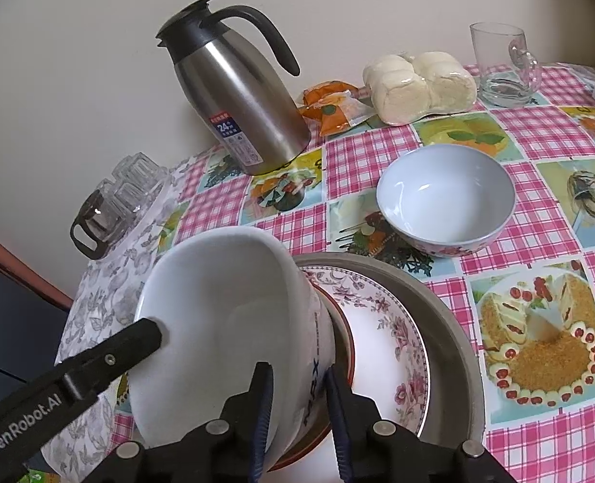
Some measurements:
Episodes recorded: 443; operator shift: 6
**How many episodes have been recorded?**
443 episodes

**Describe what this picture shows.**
A black gripper holds a white bowl above a metal basin of dishes on a table with a pink checked cloth, with another bowl, a steel jug, packaged food and glasses around it.

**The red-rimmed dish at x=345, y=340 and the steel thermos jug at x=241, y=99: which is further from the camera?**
The steel thermos jug

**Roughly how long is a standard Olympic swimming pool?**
An Olympic swimming pool is 50 metres long.

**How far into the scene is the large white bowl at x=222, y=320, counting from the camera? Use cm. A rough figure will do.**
16 centimeters

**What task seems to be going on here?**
Moving or stacking dishes

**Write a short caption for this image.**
A robotic gripper handles a white bowl on a crowded table.

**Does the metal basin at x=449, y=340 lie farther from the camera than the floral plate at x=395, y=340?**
No

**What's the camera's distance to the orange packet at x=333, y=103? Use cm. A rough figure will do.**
40 centimeters

